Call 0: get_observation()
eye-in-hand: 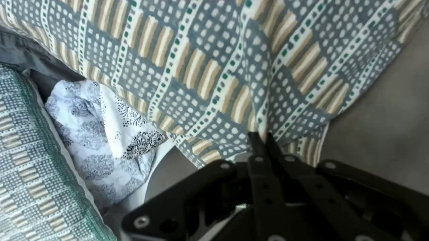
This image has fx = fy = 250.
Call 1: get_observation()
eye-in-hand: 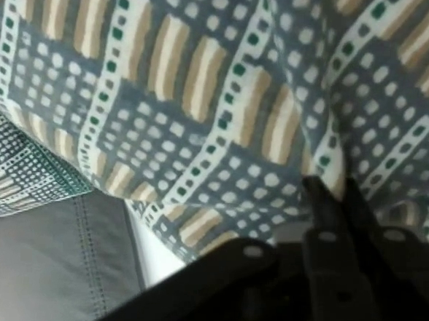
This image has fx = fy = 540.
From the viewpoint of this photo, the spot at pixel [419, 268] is 11 cm away.
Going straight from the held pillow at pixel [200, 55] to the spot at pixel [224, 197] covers 5 cm.
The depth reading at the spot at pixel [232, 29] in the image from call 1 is 16 cm.
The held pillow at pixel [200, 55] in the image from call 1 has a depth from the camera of 16 cm.
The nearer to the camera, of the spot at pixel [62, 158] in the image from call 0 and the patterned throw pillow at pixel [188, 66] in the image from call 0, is the patterned throw pillow at pixel [188, 66] in the image from call 0.
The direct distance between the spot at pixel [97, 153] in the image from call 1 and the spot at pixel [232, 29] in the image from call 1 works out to 7 cm.
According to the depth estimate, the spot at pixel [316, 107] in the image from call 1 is 15 cm from the camera.
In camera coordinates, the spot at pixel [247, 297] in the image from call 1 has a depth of 12 cm.
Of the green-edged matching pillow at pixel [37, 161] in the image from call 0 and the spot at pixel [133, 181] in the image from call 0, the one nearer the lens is the green-edged matching pillow at pixel [37, 161] in the image from call 0.
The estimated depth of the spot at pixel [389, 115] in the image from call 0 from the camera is 20 cm.
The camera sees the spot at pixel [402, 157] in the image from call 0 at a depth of 19 cm.
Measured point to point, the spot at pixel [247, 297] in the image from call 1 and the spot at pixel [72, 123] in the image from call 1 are 10 cm apart.
